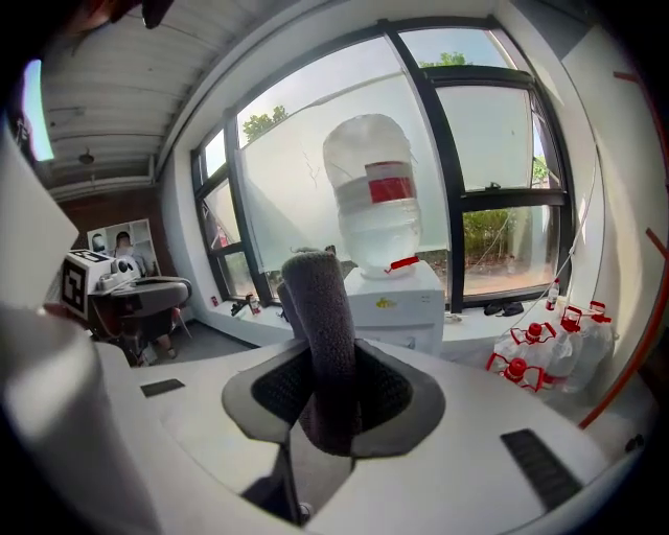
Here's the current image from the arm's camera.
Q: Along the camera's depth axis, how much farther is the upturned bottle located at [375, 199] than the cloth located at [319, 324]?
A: about 0.289 m
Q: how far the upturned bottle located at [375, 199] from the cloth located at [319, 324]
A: about 0.368 m
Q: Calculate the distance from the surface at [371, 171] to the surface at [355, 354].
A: about 0.400 m
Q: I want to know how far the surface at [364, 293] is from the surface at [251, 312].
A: about 1.491 m
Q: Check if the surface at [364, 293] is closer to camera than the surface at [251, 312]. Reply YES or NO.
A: YES
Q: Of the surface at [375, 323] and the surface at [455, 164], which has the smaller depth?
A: the surface at [375, 323]
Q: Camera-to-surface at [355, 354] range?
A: about 0.091 m
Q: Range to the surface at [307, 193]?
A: about 1.141 m
